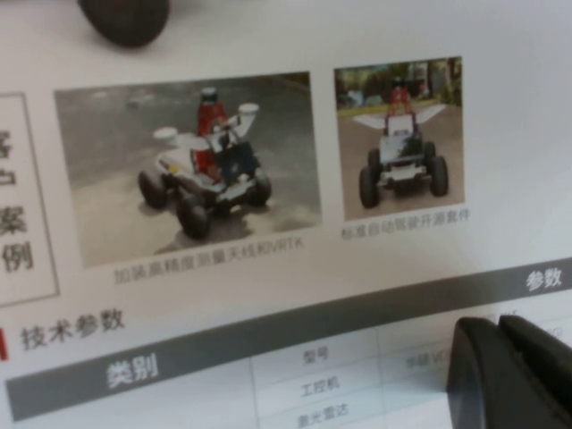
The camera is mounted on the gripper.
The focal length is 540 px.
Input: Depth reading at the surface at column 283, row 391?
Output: 10.4 cm.
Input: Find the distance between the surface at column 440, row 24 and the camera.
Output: 10.4 cm.
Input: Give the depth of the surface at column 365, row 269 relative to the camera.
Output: 10.6 cm.
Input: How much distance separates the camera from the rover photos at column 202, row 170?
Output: 9.5 cm.
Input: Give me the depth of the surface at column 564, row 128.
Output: 11.6 cm.
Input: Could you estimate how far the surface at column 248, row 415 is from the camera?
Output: 10.2 cm.
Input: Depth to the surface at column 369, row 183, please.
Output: 10.5 cm.
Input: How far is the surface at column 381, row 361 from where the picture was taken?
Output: 11.0 cm.
